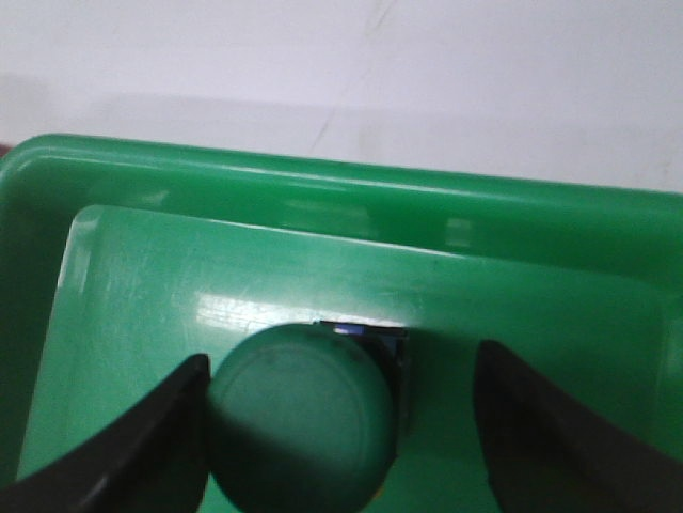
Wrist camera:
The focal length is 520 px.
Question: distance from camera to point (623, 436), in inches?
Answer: approx. 3.0 in

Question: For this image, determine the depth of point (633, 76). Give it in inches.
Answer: approx. 6.7 in

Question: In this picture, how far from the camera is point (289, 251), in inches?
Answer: approx. 7.5 in

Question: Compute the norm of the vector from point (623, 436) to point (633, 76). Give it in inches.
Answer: approx. 5.3 in

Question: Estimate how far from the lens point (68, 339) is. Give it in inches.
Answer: approx. 8.1 in

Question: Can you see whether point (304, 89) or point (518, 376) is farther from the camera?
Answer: point (304, 89)

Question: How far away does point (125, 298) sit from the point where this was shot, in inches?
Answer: approx. 8.0 in

